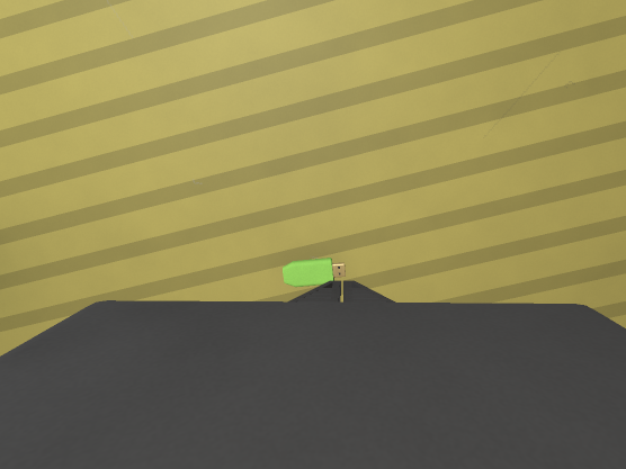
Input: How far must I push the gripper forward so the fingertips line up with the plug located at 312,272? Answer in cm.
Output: 2.2 centimeters
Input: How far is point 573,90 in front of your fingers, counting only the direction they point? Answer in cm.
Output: 2.6 centimeters
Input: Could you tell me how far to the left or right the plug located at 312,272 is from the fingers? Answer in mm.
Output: Left by 17 millimeters
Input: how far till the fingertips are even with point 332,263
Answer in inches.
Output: 1.0 inches
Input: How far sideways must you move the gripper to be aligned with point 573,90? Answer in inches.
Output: Right by 4.7 inches
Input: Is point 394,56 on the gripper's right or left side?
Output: Right
